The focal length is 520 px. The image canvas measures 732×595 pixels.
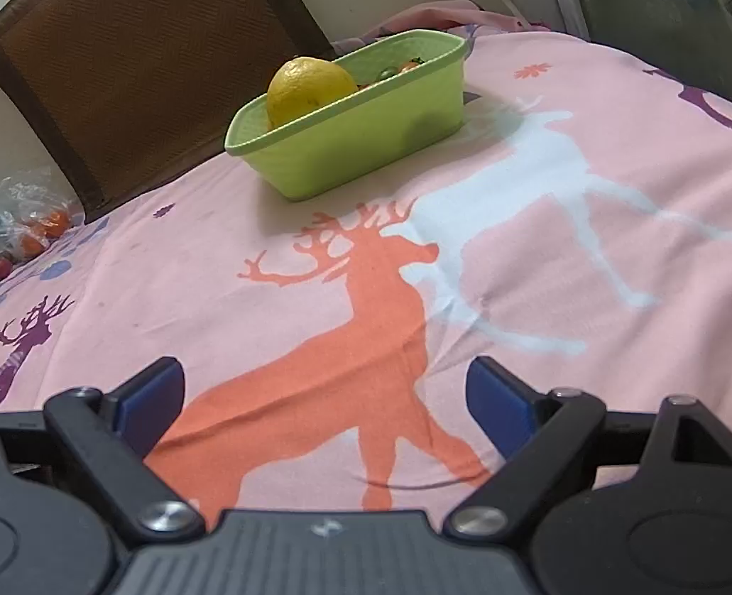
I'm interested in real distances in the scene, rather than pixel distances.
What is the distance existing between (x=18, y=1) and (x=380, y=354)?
665mm

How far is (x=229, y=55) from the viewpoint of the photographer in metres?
0.579

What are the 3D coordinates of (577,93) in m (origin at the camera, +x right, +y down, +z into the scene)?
(0.143, -0.131, 0.312)

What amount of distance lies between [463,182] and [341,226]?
74 mm

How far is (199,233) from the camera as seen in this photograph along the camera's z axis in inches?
14.98

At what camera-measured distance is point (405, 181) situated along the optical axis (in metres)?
0.306

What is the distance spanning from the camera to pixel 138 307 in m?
0.322

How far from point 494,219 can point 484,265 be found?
0.031 m

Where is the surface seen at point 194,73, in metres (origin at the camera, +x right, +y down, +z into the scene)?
(-0.209, -0.273, 0.583)

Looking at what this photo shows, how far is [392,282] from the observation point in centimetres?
24.3

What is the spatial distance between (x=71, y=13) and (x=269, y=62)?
270mm

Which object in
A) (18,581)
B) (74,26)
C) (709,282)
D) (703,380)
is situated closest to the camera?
(18,581)

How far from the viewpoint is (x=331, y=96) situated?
32.4cm

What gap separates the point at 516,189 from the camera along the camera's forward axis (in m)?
0.251

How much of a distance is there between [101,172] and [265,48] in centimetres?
28.0

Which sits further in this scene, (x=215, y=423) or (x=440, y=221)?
(x=440, y=221)

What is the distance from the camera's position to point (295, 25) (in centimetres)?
57.4

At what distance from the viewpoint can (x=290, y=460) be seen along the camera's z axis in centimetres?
19.1

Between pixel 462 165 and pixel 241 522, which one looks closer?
pixel 241 522

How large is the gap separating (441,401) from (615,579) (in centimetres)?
13.9

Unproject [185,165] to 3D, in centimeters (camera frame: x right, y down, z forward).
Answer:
(-21.2, -15.4, 58.5)

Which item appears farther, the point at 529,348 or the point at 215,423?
the point at 215,423

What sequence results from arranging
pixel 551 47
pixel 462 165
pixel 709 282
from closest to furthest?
pixel 709 282 < pixel 462 165 < pixel 551 47
